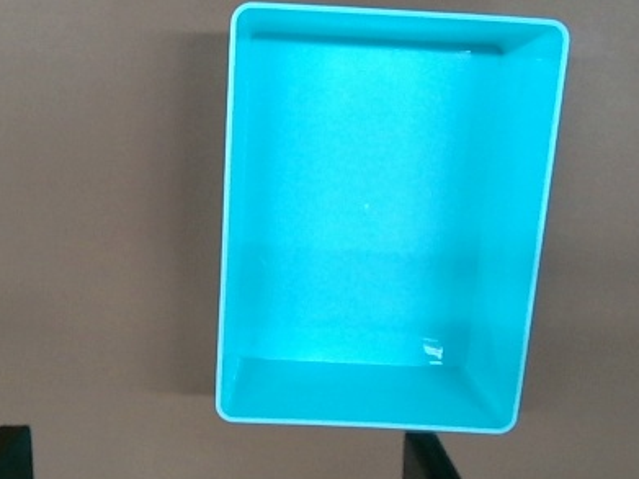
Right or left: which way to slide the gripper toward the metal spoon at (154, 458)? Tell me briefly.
This photo doesn't show any metal spoon.
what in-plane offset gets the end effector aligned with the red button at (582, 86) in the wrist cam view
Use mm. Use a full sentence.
I'd need a view that shows the red button, and this one doesn't.
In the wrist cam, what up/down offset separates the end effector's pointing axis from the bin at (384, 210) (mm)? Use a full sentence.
The gripper's vertical error to the bin at (384, 210), expressed in its own frame, is 13 millimeters up.
